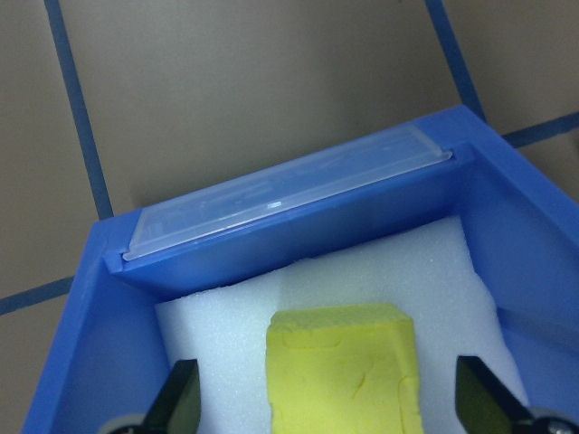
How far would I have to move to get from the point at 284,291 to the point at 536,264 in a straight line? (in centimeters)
approximately 11.9 centimetres
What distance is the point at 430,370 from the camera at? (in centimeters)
approximately 21.6 centimetres
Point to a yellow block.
343,372
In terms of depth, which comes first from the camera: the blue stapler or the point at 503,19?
not in frame
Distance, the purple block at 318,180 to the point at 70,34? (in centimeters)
purple block not found
